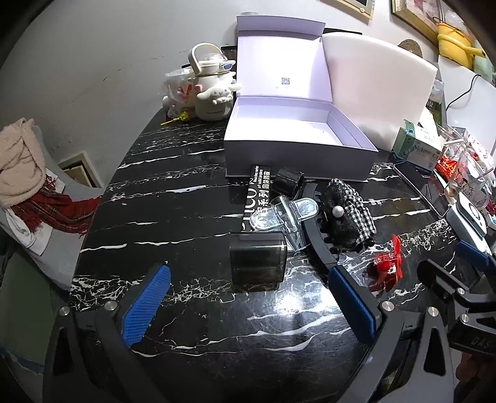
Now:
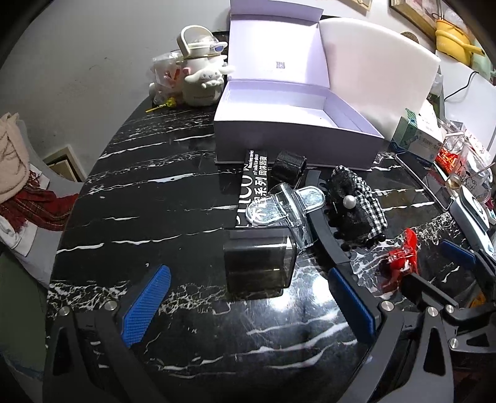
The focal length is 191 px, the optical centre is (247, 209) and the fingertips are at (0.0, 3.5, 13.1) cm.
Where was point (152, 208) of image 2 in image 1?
[170, 215]
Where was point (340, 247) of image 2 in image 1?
[329, 250]
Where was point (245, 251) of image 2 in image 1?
[247, 251]
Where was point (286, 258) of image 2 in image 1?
[281, 258]
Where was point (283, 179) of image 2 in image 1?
[282, 192]
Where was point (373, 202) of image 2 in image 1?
[363, 211]
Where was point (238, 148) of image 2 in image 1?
[246, 163]
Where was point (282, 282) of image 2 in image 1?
[278, 278]
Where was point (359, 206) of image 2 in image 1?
[347, 215]
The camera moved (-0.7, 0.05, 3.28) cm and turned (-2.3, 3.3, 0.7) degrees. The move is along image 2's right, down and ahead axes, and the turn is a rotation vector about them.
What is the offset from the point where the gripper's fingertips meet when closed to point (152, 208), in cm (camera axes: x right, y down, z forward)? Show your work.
In image 1: (170, 215)
Lens distortion: small
With the camera's turn undone = (170, 215) rotated by (2.3, -3.3, -0.7) degrees = (157, 208)
Parallax in x = 157 - 152 = 5 px, too small to triangulate
Depth by eye ≈ 18.5 cm
Right of the camera ≈ -10.1 cm
Down from the camera ≈ -0.2 cm
Offset = (right, down, depth) - fingertips = (-10.1, -0.2, 18.5) - (0.0, 3.5, 13.1) = (-10.1, -3.7, 5.4) cm
Is that point where the fingertips would close? no
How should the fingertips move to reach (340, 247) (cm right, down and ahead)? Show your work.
In image 1: (329, 250)
Lens distortion: significant, but it mostly cancels in the depth
With the camera's turn undone = (329, 250) rotated by (2.3, -3.3, -0.7) degrees = (316, 240)
Parallax in x = 316 - 340 = -24 px
Pixels from centre = 316 - 247 = 69 px
Depth = (focal length * move right - pixels from centre * move ahead) / parallax = (191 * (-0.7) - 69 * 3.28) / (-24) = (-133.7 - 226.32) / (-24) = -360.02 / (-24) = 15.0 cm
Right of the camera ≈ 8.1 cm
Down from the camera ≈ 3.3 cm
Offset = (right, down, depth) - fingertips = (8.1, 3.3, 15.0) - (0.0, 3.5, 13.1) = (8.1, -0.2, 1.9) cm
Is that point where the fingertips would close? no
